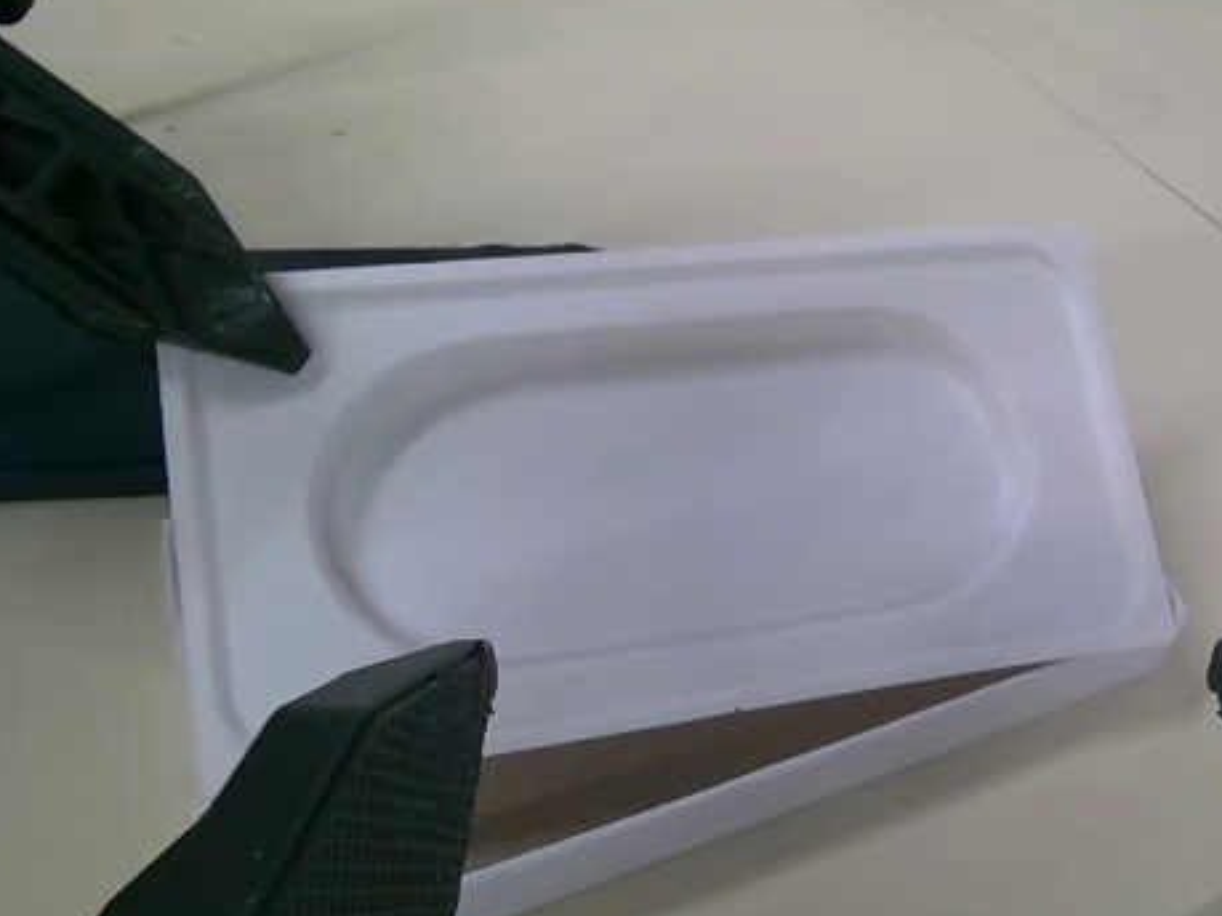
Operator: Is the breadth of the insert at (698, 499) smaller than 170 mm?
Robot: Yes
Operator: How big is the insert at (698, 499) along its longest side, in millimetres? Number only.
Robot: 164
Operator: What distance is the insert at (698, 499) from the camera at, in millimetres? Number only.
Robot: 179
